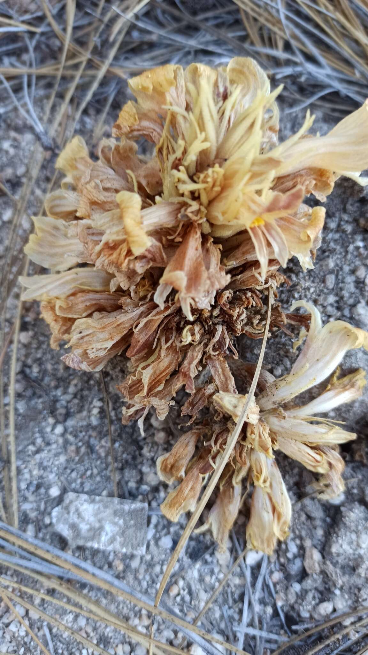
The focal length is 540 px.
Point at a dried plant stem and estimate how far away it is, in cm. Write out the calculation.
Position in the image: (218, 466)
Opposite edges: (158, 602), (270, 290)
Apparent size = √((270 − 158)² + (602 − 290)²) = 331 px
Physical size ≈ 8.9 cm
Depth = focal length × physical size / apparent size = 540 × 8.9 / 331 = 14.5 cm
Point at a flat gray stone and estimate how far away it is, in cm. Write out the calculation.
Position in the image: (102, 523)
Opposite edges: (51, 513), (146, 530)
Apparent size = √((146 − 51)² + (530 − 513)²) = 97 px
Physical size ≈ 2.9 cm
Depth = focal length × physical size / apparent size = 540 × 2.9 / 97 = 16.1 cm
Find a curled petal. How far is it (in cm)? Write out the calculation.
Position in the image: (193, 273)
Opposite edges: (184, 313), (198, 226)
Apparent size = √((198 − 184)² + (313 − 226)²) = 88 px
Physical size ≈ 2.1 cm
Depth = focal length × physical size / apparent size = 540 × 2.1 / 88 = 12.9 cm
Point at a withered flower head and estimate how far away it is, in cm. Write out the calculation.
Position in the image: (284, 436)
Opposite edges: (219, 542), (349, 326)
Apparent size = √((349 − 219)² + (542 − 326)²) = 252 px
Physical size ≈ 7.2 cm
Depth = focal length × physical size / apparent size = 540 × 7.2 / 252 = 15.4 cm
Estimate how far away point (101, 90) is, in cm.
19.4
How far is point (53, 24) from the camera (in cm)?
18.9
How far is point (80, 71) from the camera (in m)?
0.191
